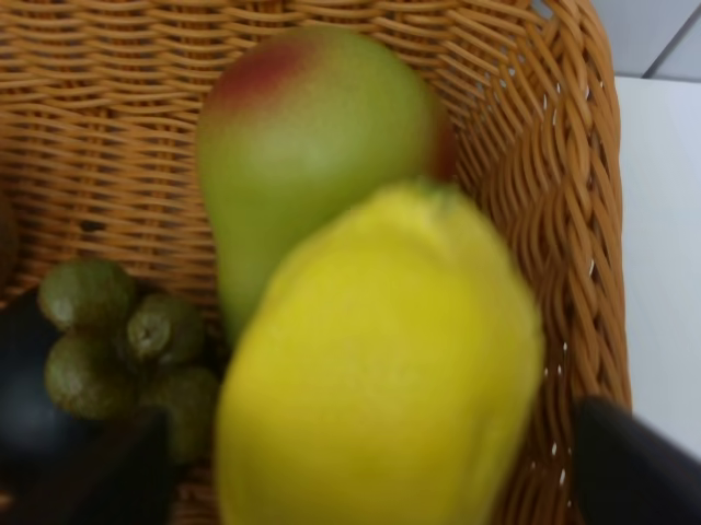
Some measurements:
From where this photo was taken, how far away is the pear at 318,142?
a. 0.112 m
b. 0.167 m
b. 0.167 m
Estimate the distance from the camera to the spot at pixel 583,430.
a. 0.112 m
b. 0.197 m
a. 0.112 m
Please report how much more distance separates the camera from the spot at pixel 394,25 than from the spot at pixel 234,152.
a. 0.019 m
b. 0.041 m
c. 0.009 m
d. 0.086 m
b. 0.041 m
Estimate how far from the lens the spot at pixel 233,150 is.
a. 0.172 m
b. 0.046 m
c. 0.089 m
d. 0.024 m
a. 0.172 m
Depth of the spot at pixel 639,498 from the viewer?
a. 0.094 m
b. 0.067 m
a. 0.094 m
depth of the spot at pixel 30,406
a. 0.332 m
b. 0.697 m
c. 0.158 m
c. 0.158 m
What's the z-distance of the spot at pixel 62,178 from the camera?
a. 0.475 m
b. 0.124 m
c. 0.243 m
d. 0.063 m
c. 0.243 m
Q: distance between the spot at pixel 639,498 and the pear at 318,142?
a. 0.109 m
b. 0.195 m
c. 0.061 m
a. 0.109 m
